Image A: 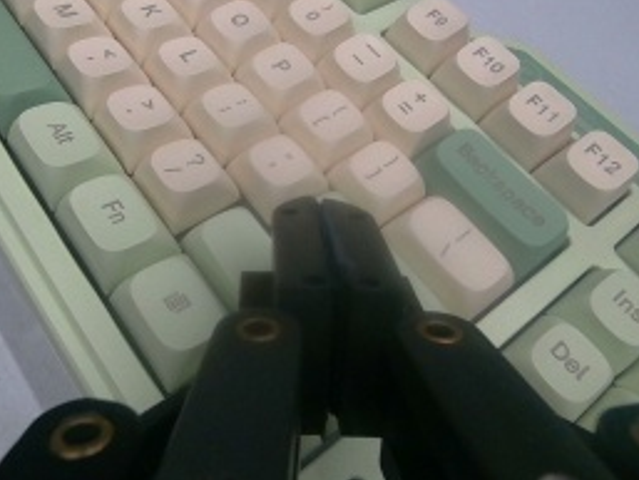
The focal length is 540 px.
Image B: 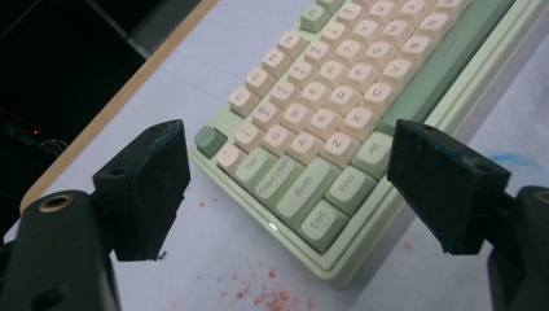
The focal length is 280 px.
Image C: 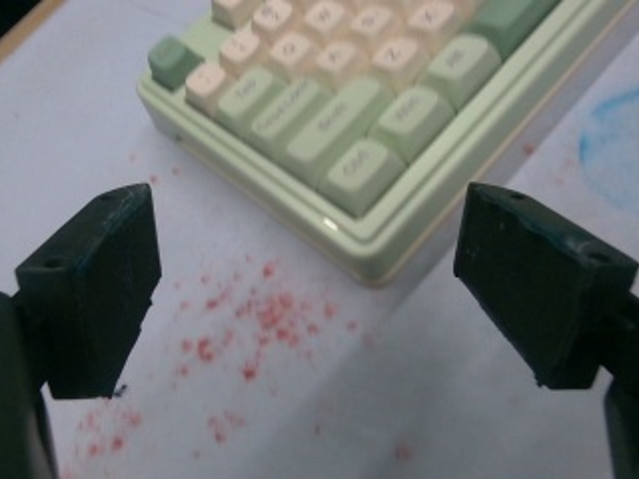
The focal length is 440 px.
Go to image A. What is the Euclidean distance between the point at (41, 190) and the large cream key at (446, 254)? 3 inches
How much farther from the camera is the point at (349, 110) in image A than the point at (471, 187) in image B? 2 inches
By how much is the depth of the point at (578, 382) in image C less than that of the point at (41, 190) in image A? 1 inch
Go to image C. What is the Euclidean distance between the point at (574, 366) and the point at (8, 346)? 4 inches
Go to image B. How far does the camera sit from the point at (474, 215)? 3 inches
